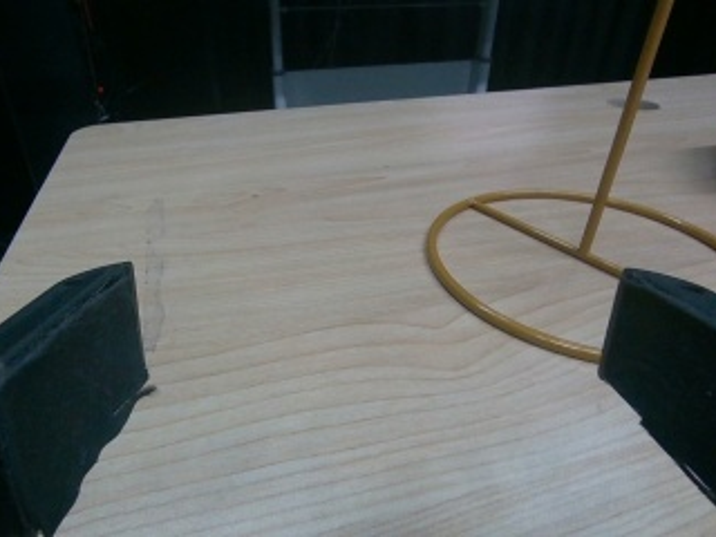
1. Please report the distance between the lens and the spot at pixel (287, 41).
163.5cm
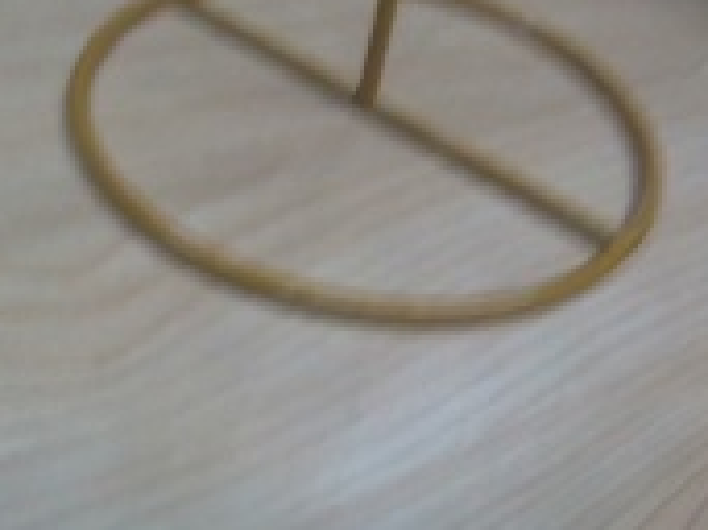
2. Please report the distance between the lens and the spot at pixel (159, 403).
17.0cm
